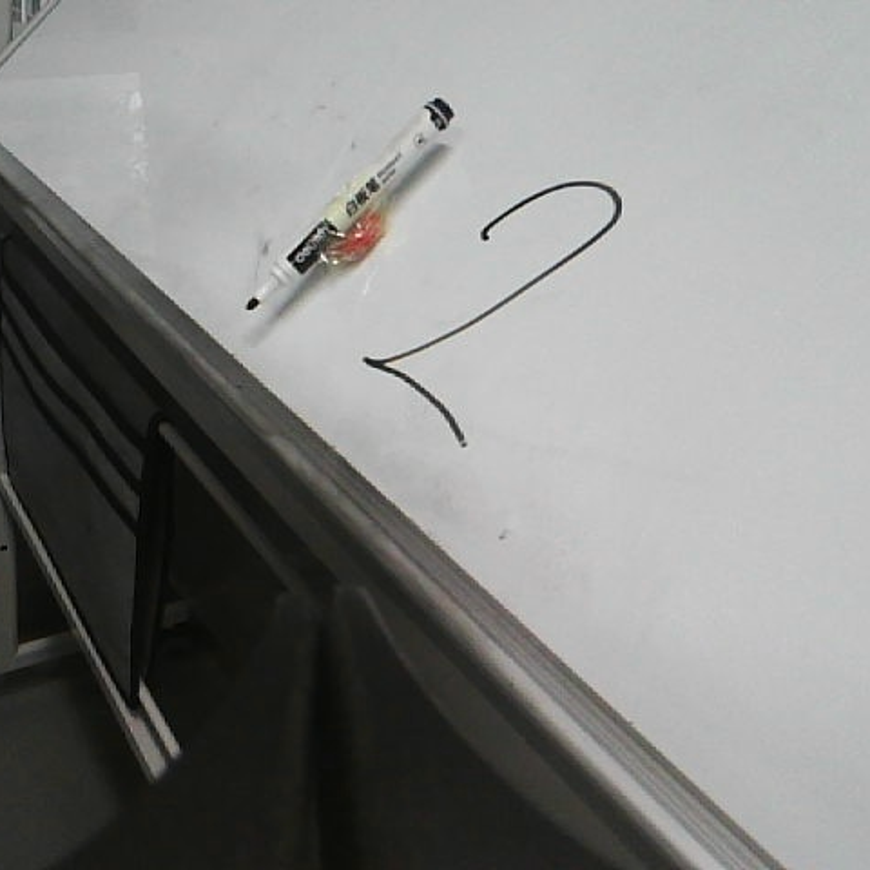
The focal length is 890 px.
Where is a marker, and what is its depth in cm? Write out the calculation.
Position in the image: (368, 189)
Edges: (253, 309), (449, 105)
Apparent size = sqrt((449 - 253)**2 + (309 - 105)**2) = 283 px
Actual size ~ 13.7 cm
Distance from the camera = focal length * actual size / apparent size = 890 * 13.7 / 283 = 43.1 cm
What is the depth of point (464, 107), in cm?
46.1
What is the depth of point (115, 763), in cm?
127.1
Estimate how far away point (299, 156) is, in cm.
52.1
